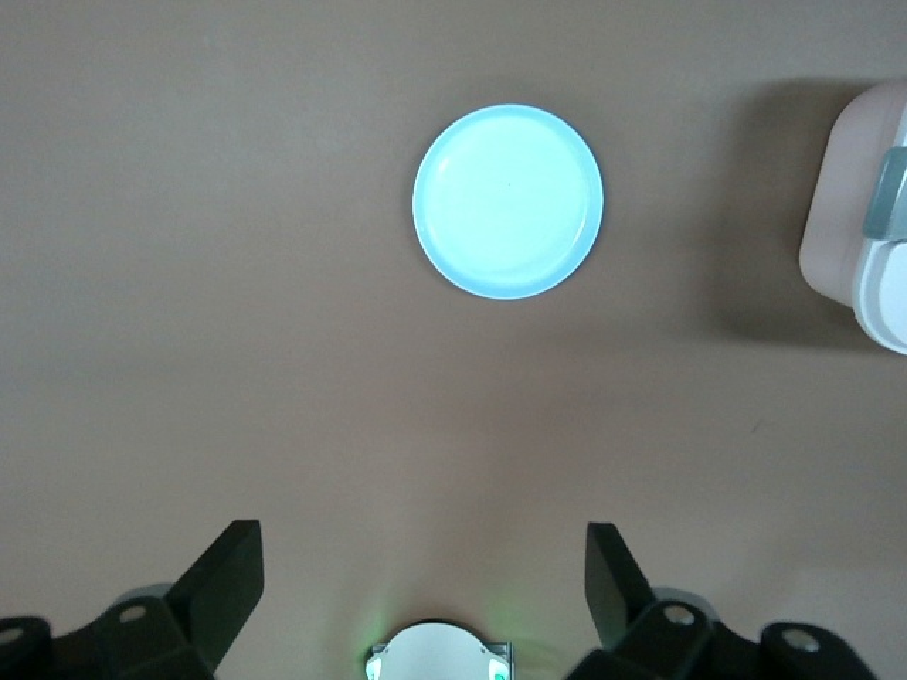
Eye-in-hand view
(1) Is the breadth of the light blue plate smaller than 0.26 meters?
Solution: yep
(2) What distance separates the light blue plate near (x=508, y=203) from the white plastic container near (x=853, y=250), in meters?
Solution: 0.299 meters
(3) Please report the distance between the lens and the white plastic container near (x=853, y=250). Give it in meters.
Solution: 0.444 meters
